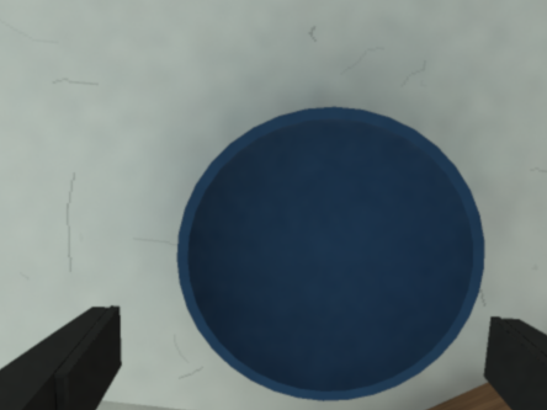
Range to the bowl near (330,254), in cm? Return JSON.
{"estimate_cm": 15}
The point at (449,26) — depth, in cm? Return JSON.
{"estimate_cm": 14}
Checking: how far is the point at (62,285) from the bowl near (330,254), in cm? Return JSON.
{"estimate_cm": 9}
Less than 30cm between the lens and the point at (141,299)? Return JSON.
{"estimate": true}
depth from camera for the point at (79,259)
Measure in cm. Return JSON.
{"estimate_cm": 16}
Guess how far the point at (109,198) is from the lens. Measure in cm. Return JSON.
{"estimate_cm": 15}
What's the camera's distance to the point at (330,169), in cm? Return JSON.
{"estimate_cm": 14}
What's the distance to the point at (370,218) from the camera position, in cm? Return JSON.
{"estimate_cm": 15}
